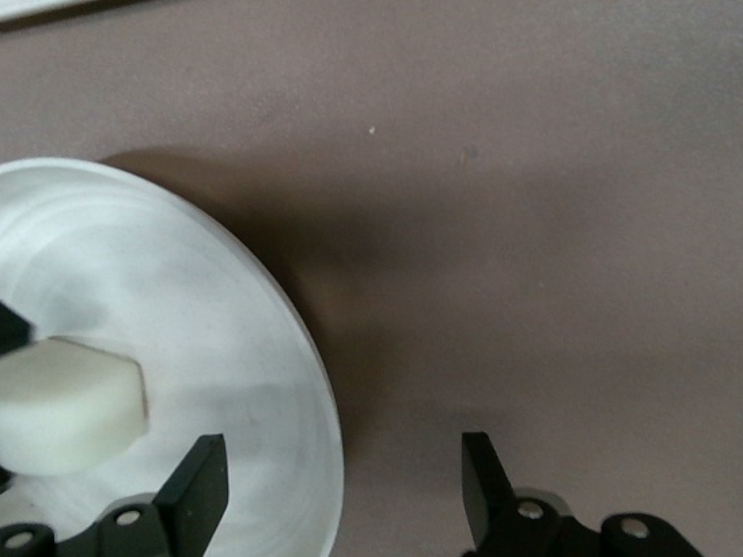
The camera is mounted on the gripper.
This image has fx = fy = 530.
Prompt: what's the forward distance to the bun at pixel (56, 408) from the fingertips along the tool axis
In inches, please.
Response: 0.8 in

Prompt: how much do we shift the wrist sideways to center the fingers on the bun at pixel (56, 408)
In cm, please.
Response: left by 10.2 cm

